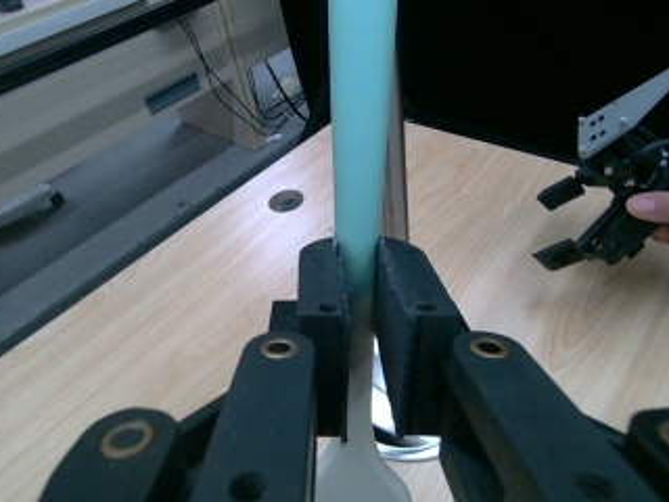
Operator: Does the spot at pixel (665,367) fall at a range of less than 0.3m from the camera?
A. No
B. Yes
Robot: A. No
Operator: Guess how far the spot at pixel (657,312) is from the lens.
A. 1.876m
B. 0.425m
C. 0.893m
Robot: B. 0.425m
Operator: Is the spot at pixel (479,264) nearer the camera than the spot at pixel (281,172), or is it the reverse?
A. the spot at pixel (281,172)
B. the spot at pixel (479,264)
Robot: B. the spot at pixel (479,264)
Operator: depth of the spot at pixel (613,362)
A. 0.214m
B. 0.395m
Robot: B. 0.395m
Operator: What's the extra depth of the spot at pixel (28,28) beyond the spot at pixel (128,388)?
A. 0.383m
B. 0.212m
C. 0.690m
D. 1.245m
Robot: C. 0.690m
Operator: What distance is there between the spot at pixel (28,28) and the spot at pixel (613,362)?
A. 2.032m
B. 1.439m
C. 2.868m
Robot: B. 1.439m
